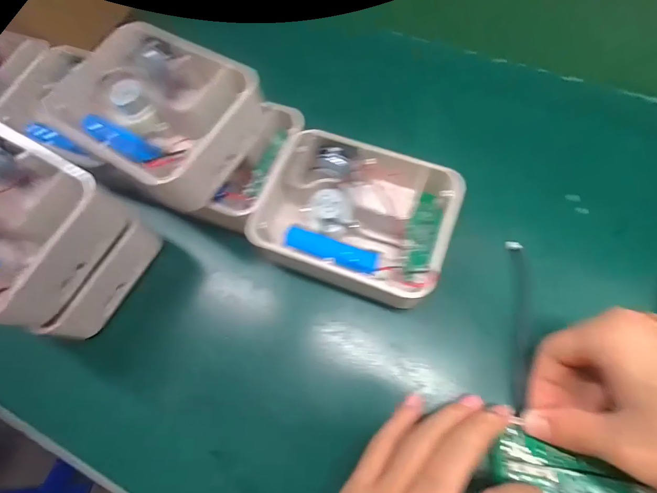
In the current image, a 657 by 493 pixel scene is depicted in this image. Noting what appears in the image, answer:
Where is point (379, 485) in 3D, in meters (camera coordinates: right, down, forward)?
(0.028, 0.134, 0.200)

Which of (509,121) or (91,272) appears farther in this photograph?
(509,121)

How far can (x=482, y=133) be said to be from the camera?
317mm

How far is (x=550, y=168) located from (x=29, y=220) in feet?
1.213

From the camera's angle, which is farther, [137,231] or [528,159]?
[528,159]

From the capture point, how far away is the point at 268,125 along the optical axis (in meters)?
0.289

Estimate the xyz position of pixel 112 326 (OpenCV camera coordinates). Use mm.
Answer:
(-162, 60, 267)

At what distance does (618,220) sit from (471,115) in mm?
143

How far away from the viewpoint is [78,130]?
0.793ft

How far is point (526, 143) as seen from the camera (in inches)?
11.98

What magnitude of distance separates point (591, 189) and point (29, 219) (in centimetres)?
38.9

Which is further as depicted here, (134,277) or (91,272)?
(134,277)

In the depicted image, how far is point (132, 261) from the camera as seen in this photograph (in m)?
0.265

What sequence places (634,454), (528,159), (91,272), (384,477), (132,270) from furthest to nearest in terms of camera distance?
(528,159) → (132,270) → (91,272) → (384,477) → (634,454)

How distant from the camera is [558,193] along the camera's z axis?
28.7 centimetres

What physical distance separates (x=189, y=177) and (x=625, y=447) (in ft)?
0.909

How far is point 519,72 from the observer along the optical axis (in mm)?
327

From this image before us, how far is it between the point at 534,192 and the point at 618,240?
6.8cm

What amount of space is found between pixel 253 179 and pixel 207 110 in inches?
2.29

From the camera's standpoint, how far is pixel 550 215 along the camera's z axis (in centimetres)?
28.4

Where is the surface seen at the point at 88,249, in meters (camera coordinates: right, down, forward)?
(-0.155, 0.002, 0.230)

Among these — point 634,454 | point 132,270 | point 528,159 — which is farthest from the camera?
point 528,159

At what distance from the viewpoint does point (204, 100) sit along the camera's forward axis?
0.246 metres
